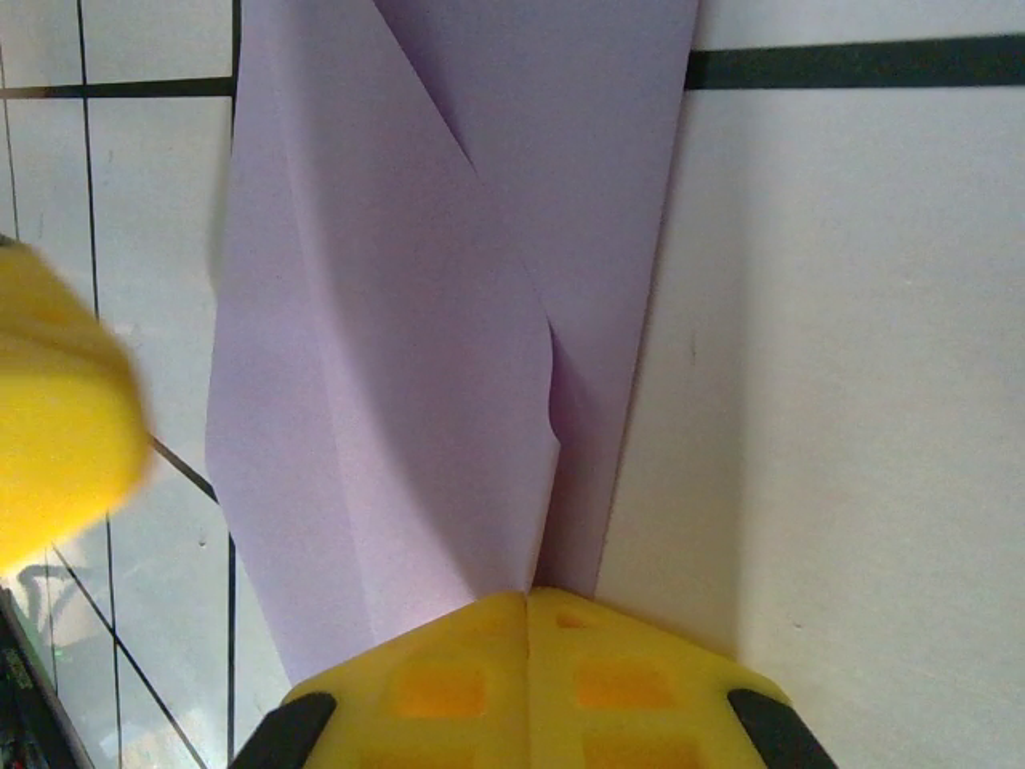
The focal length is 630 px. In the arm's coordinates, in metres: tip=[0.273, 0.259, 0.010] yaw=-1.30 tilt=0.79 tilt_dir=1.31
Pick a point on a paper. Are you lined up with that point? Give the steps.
Paper: pixel (450, 164)
Spot straight below the gripper: (536, 619)
Gap right in the image ≈ -0.012 m
Gap up in the image ≈ 0.068 m
Image right, in the arm's axes = (cos(yaw), sin(yaw)) = (cos(-1.30), sin(-1.30)) = (0.267, -0.964)
Image up, in the arm's axes = (-sin(yaw), cos(yaw)) = (0.964, 0.267)
Move = gap right * image right + gap up * image up = -0.012 * (0.267, -0.964) + 0.068 * (0.964, 0.267) = (0.062, 0.030) m
New position = tip + move = (0.273, 0.259) + (0.062, 0.030) = (0.335, 0.289) m
Length of the move = sqrt(0.062^2 + 0.030^2) = 0.069 m
Lined up (within 0.02 m)? 0.069 >= 0.02, so no
